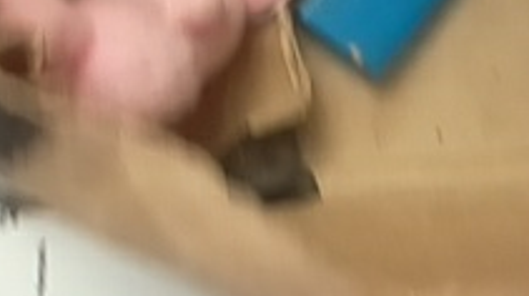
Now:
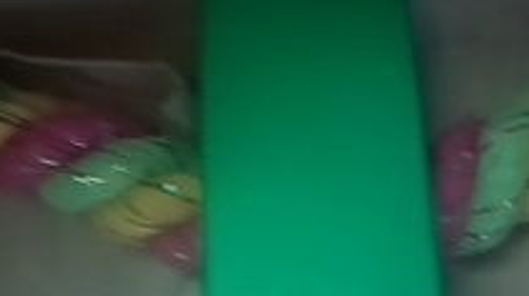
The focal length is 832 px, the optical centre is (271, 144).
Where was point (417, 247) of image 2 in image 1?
out of view
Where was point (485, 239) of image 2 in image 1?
out of view
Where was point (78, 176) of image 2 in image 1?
out of view
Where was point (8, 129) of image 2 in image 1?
out of view
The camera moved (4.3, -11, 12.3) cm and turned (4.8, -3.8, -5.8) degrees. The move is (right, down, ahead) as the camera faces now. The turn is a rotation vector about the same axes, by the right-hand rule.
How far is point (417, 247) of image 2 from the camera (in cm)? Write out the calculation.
Same point in image 1: out of view, so can't triangulate
Depth by eye ≈ 10.4 cm
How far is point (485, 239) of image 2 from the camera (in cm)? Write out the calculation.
Same point in image 1: out of view, so can't triangulate
Depth by eye ≈ 12.6 cm
